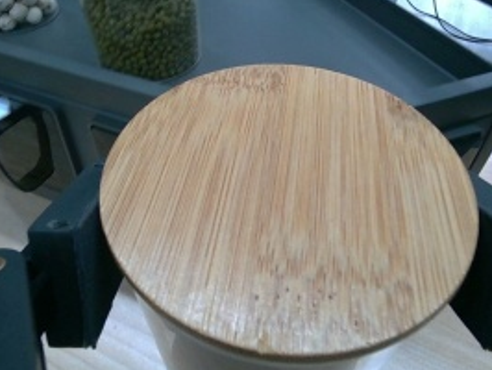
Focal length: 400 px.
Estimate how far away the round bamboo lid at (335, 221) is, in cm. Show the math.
Real size ≈ 6.4 cm
Edges: (102, 221), (478, 221)
Apparent size = 478 − 102 = 376 px
Depth = focal length × real size / apparent size = 400 × 6.4 / 376 = 6.8 cm
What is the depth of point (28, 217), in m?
0.323
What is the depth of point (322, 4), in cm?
30.9
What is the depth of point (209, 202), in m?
0.072
